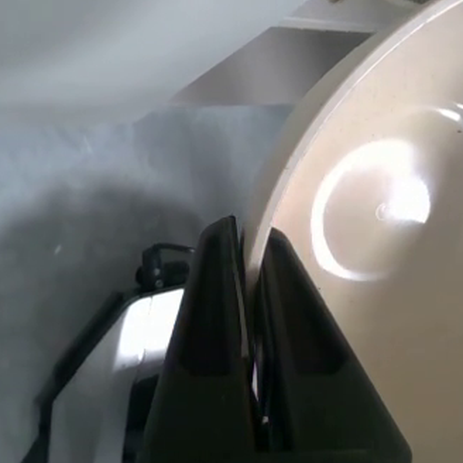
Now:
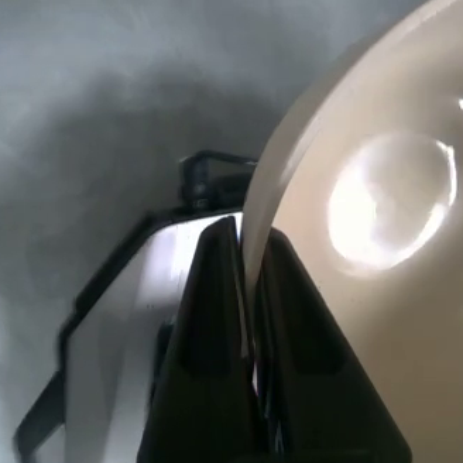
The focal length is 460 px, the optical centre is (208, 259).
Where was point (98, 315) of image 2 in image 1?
[79, 381]
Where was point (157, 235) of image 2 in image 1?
[129, 307]
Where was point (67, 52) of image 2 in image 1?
[26, 167]
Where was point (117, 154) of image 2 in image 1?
[67, 249]
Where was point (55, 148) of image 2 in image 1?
[12, 246]
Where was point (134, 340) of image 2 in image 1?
[111, 400]
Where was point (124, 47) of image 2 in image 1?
[74, 163]
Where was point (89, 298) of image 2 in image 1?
[70, 368]
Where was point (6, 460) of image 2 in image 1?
out of view
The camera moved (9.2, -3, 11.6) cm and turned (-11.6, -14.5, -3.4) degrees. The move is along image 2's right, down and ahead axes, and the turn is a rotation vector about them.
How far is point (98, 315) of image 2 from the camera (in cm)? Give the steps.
Same point in image 1: (79, 381)
Lens distortion: small
Without the rotation = (79, 381) rotated by (11.6, 14.5, 3.4) degrees = (197, 278)
Shift in x = 197 - 98 = 99 px
Pixels from centre = 197 - 208 = -11 px
Depth = (focal length × move right - pixels from centre × move ahead) / shift = (460 × 9.2 - (-11) × 11.6) / 99 = (4232 - (-127.6)) / 99 = 4359.6 / 99 = 44.0 cm
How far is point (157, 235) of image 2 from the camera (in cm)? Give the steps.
Same point in image 1: (129, 307)
Lens distortion: small
Without the rotation = (129, 307) rotated by (11.6, 14.5, 3.4) degrees = (247, 212)
Shift in x = 247 - 157 = 90 px
Pixels from centre = 247 - 208 = 39 px
Depth = (focal length × move right - pixels from centre × move ahead) / shift = (460 × 9.2 - 39 × 11.6) / 90 = (4232 - 452.4) / 90 = 3779.6 / 90 = 42.0 cm
